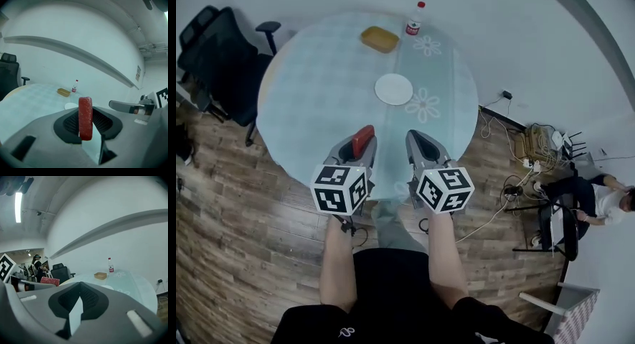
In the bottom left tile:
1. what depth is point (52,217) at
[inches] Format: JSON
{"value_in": 63.4}
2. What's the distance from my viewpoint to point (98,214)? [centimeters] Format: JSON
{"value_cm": 64.6}
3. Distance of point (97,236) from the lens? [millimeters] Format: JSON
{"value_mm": 896}
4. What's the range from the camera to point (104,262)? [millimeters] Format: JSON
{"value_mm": 911}
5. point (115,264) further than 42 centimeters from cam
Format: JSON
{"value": true}
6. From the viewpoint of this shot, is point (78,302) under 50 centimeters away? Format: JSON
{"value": true}
